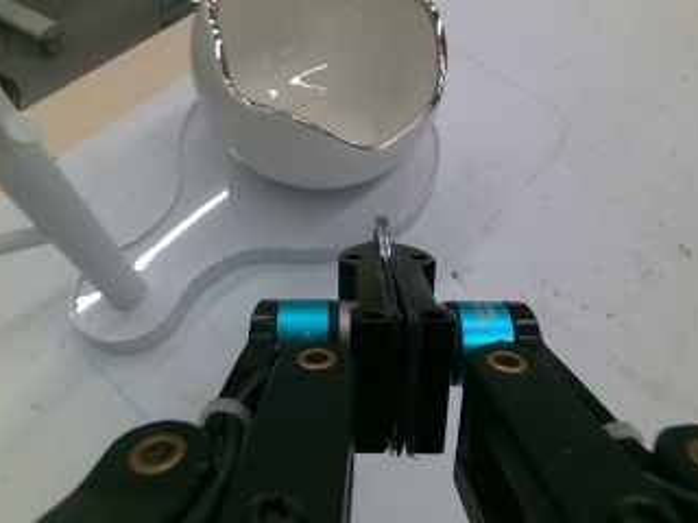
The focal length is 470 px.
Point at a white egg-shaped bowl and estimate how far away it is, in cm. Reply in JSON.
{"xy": [317, 70], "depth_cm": 29.7}
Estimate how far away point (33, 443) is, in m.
0.219
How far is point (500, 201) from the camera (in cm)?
30.3
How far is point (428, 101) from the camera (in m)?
0.248
